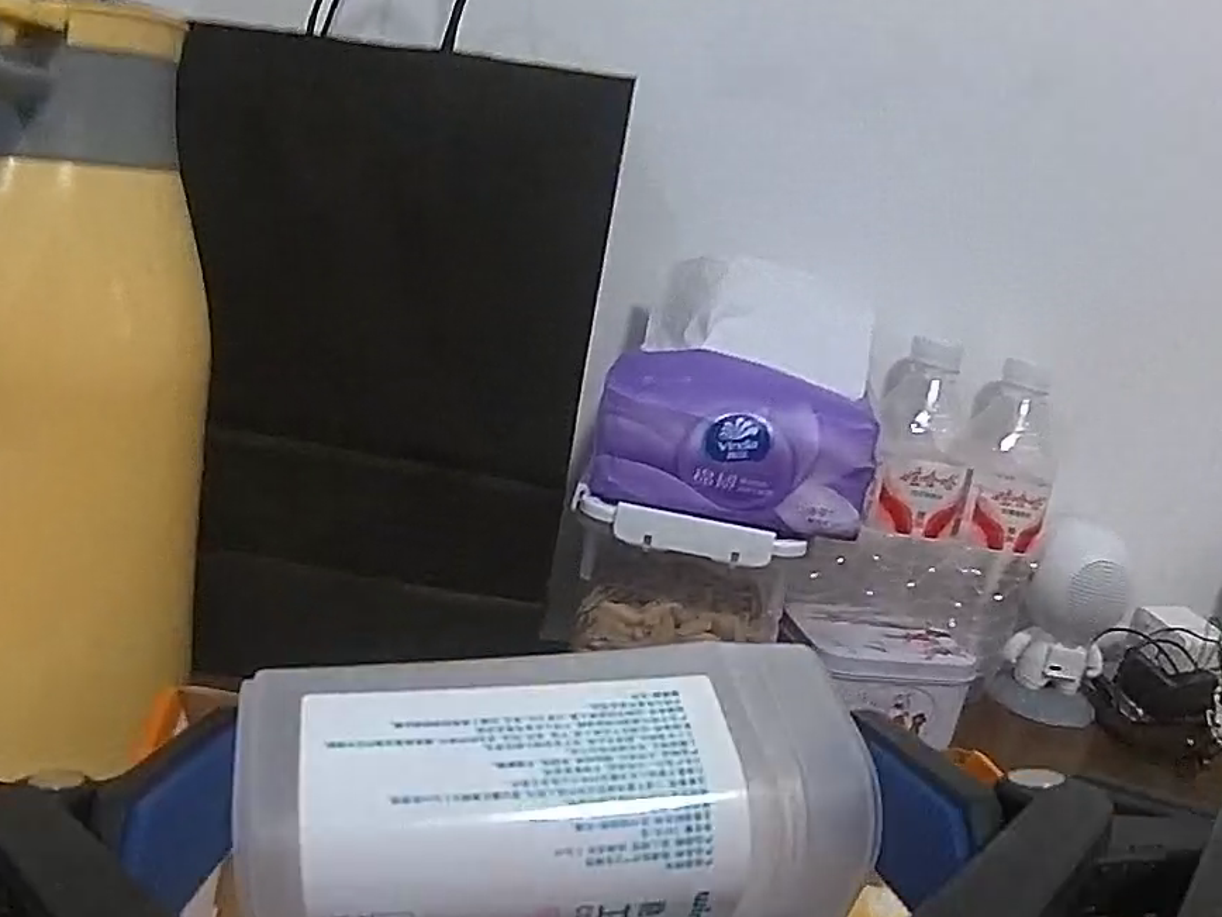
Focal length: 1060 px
**Question:** Imagine someone sliding the translucent plastic container seen at (x=444, y=830) over to the tissue pack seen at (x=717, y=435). Right or left, in the image?
**Answer:** Right.

**Question:** The black paper bag seen at (x=397, y=213) is where the translucent plastic container seen at (x=444, y=830) needs to go. Does it have to move closer to the camera or farther from the camera?
**Answer:** Farther.

**Question:** The yellow jug stays where it is. Does the translucent plastic container seen at (x=444, y=830) need to be moved left or right to reach it?
**Answer:** Left.

**Question:** The yellow jug doesn't move. Which way, right or left, does the black paper bag seen at (x=397, y=213) need to travel in the image to reach it?
**Answer:** Left.

**Question:** Estimate the width of the tissue pack: is it above 20 cm? Answer yes or no.
**Answer:** No.

**Question:** Answer farther or closer: relative to the camera, which way must the translucent plastic container seen at (x=444, y=830) move to reach the tissue pack?
**Answer:** Farther.

**Question:** The translucent plastic container seen at (x=444, y=830) is fixed. To meet it, should the yellow jug go farther from the camera or closer to the camera? Reply with one of those two words.
**Answer:** Closer.

**Question:** If the robot picked up the translucent plastic container seen at (x=444, y=830), which way would it have to carry it in the image to reach the yellow jug, down or up?
**Answer:** Up.

